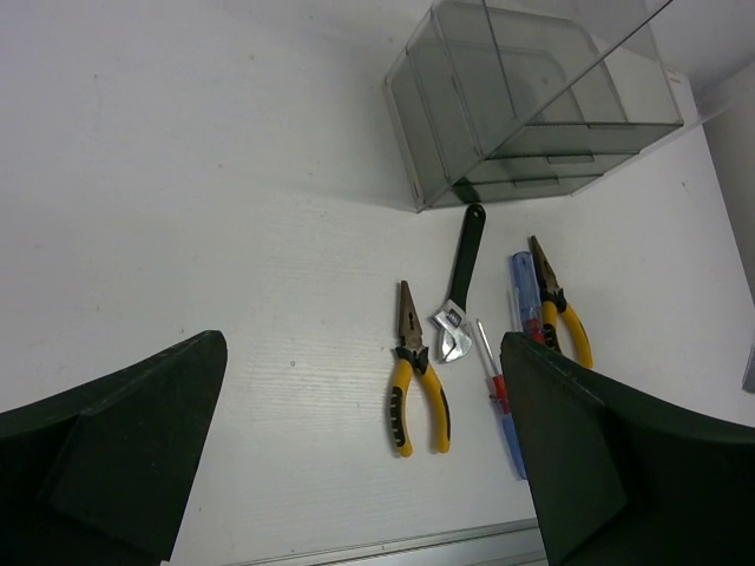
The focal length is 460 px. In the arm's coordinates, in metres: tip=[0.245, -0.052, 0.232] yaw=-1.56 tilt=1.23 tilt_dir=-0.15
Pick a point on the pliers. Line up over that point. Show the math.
Pliers: at (413, 353)
Where the gripper would land: (244, 397)
Error right in the image ~ 0.147 m
Error up in the image ~ 0.044 m
Image right, in the arm's axes = (cos(yaw), sin(yaw)) = (cos(-1.56), sin(-1.56)) = (0.011, -1.000)
Image up, in the arm's axes = (-sin(yaw), cos(yaw)) = (1.000, 0.011)
Move = error right * image right + error up * image up = 0.147 * (0.011, -1.000) + 0.044 * (1.000, 0.011) = (0.046, -0.147) m
Goal = tip + move = (0.245, -0.052) + (0.046, -0.147) = (0.291, -0.199) m
Length of the move = sqrt(0.046**2 + (-0.147)**2) = 0.154 m
Lined up already (within 0.02 m)? 0.154 >= 0.02, so no
